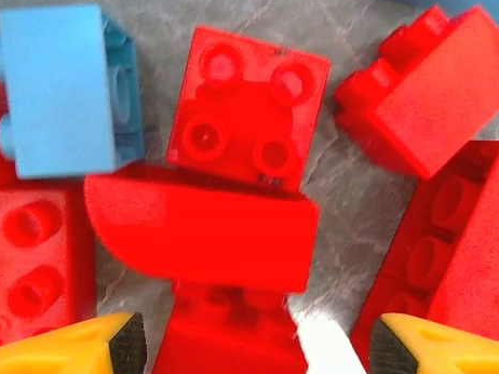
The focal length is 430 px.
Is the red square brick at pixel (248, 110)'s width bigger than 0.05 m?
no

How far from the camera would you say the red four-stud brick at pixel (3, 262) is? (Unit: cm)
about 9.5 cm

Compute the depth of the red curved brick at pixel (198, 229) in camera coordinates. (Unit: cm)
about 8.7 cm

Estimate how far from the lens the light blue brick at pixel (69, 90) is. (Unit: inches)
about 3.2 in

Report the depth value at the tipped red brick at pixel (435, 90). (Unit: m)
about 0.085 m

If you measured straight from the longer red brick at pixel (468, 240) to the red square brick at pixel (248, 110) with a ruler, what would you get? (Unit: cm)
about 5.5 cm

